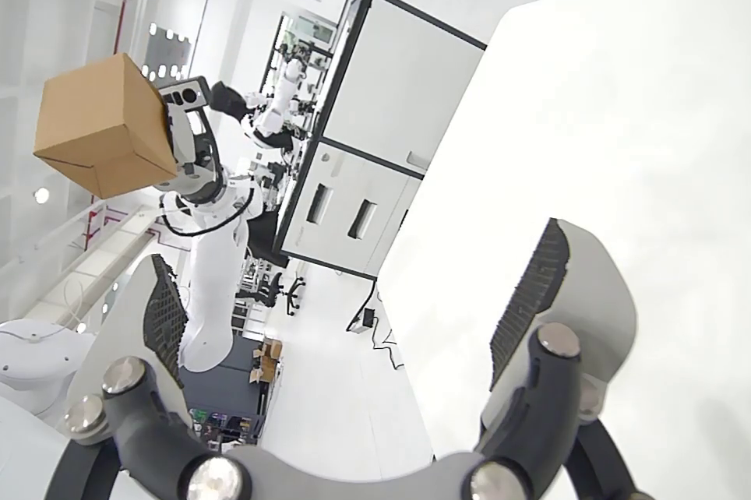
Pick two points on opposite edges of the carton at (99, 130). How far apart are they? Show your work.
Real size ~ 11.1 cm
Edge pixels: (81, 68), (118, 195)
Size in the image = sqrt((118 - 81)**2 + (195 - 68)**2) = 132 px
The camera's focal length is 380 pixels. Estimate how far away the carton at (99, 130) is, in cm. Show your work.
Depth = focal length * real size / size in the image = 380 * 11.1 / 132 = 32.0 cm
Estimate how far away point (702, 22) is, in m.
0.297
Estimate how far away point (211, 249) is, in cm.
56.0
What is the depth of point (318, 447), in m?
2.646
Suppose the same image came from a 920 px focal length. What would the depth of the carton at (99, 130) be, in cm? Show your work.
Depth = focal length * real size / size in the image = 920 * 11.1 / 132 = 77.4 cm
